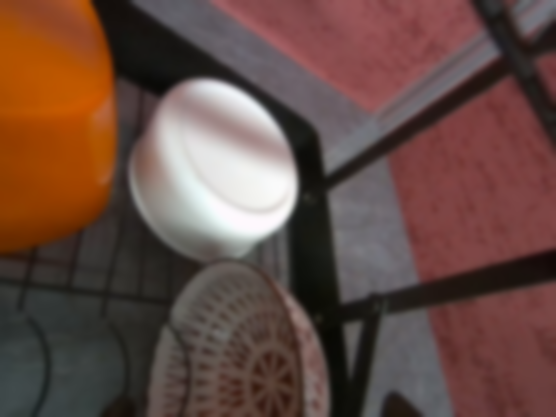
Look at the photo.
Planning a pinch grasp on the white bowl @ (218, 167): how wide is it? 108 mm.
